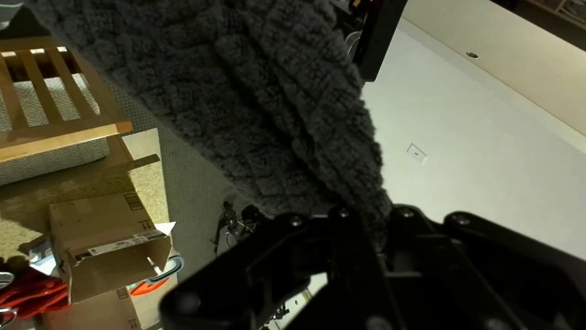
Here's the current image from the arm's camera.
Depth comparison between pixel (349, 74) and pixel (415, 35): which is farther? Format: JSON
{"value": "pixel (415, 35)"}
closest to cam between pixel (81, 148) and pixel (462, 154)? Format: JSON
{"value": "pixel (81, 148)"}
the camera and pixel (32, 209) more than 0.5 metres apart? Format: JSON
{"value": true}
Depth of pixel (29, 295) from the viewer? Report lengths in meters. A rough figure will do. Format: JSON
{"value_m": 1.08}
What's the length of the vector from pixel (349, 74) to pixel (32, 209)? Report lengths in meters. A rough figure will do. Format: JSON
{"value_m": 1.18}
Give me the range from the camera to pixel (514, 182). Report lengths in meters. A rough figure will do. Format: JSON
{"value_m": 1.61}
Could you tell me how far apart pixel (415, 35) and pixel (514, 182) really are? Report lengths in meters. A rough figure will do. Format: JSON
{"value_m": 0.92}
